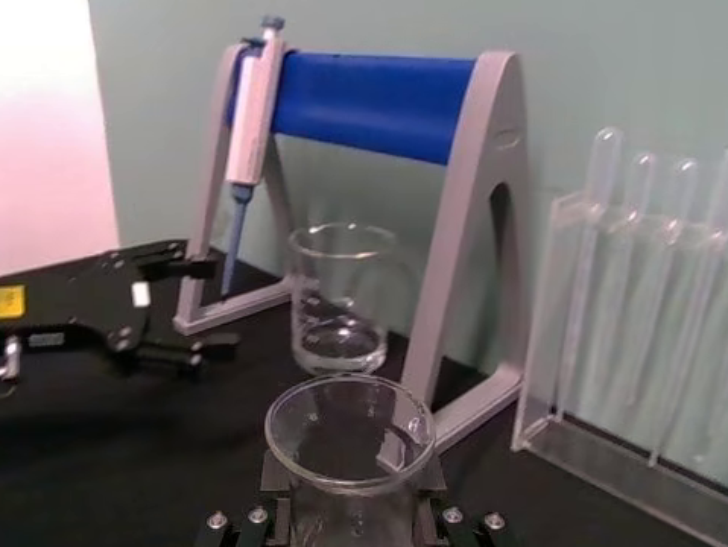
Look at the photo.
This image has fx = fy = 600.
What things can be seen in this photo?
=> There are two clear glass beakers, a pipette on a blue and grey stand, clear droppers in a clear rack, and a black robotic gripper on a dark table.
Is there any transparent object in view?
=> Yes, there are transparent objects in view.
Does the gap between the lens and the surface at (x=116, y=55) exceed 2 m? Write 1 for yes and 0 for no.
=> 0
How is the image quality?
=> The image is somewhat soft and grainy, with a washed-out bright area at the upper left.
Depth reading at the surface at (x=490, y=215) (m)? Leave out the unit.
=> 0.474
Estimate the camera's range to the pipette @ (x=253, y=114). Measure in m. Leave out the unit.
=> 0.491
